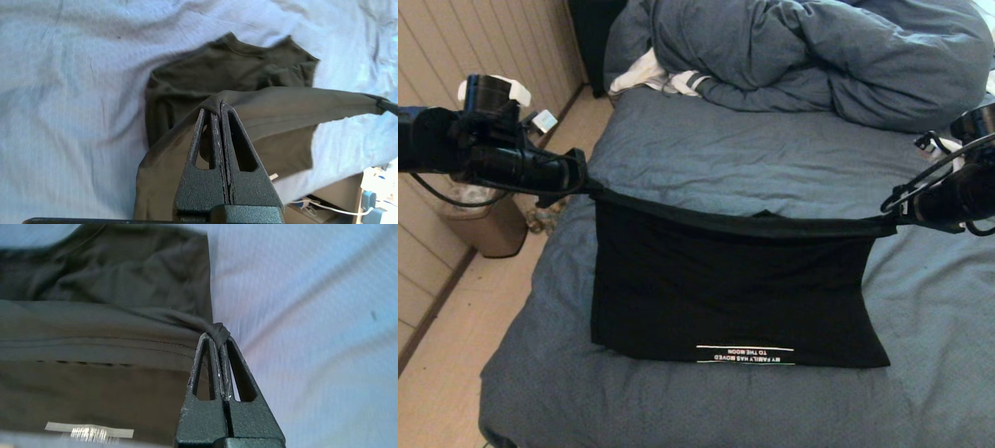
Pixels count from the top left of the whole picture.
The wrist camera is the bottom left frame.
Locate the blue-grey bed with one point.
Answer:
[311,318]

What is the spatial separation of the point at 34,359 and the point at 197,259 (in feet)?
0.773

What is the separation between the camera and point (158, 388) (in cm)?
24.8

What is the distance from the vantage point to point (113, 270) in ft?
0.772

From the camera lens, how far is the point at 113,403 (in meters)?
0.264

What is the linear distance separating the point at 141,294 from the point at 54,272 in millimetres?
117

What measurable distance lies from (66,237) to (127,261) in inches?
3.49

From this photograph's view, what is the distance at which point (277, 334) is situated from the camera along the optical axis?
9.93 inches

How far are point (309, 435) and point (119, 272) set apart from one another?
0.321 metres

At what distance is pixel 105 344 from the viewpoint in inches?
9.02

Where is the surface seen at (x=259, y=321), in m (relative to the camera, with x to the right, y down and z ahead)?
(0.076, -0.019, 0.254)

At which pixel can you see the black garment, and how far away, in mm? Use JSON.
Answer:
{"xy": [93, 348], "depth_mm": 231}

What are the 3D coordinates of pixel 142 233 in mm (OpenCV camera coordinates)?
(-66, -118, 230)

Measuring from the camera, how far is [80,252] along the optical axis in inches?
9.48

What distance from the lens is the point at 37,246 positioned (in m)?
0.259

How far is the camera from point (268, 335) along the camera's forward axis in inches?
10.02
